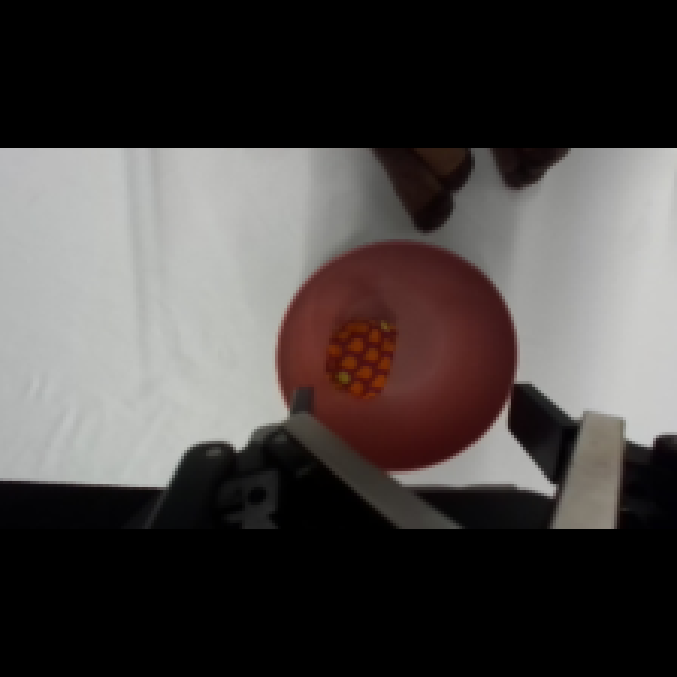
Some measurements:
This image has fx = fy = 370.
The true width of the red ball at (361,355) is 0.052 m.
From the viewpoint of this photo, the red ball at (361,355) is 0.298 m away.
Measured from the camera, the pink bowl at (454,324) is 0.302 m away.
